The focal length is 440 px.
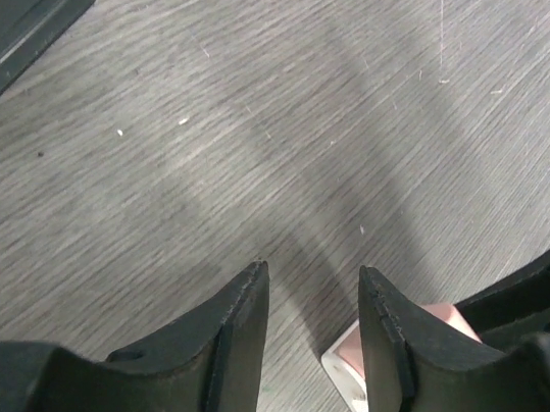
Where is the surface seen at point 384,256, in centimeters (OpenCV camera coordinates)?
(5.2, 2.4, 20.4)

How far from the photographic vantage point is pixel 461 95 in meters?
0.234

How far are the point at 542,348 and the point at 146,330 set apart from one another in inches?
5.44

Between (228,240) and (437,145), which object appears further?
(437,145)

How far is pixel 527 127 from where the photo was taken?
0.267 metres

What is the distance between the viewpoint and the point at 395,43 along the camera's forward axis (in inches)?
8.25

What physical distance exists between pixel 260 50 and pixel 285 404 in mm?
141

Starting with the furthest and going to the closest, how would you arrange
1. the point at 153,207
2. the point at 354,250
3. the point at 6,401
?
1. the point at 354,250
2. the point at 153,207
3. the point at 6,401

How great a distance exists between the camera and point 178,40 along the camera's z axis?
157mm

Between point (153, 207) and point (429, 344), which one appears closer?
point (429, 344)

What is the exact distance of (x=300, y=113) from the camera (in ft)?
0.597

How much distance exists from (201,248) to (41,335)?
0.055 m

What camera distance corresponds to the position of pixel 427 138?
220 millimetres

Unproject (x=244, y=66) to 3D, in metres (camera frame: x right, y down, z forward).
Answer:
(-0.011, -0.052, 0.170)

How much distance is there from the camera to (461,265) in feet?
0.763

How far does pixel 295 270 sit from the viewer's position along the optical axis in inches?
7.09

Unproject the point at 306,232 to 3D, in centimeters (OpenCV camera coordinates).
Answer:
(1.3, 1.1, 18.3)

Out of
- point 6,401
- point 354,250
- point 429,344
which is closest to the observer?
point 6,401

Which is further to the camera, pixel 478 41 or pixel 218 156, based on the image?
pixel 478 41

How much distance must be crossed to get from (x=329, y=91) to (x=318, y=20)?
2.9 centimetres

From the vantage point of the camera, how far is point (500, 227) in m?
0.251

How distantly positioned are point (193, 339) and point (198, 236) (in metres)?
0.078
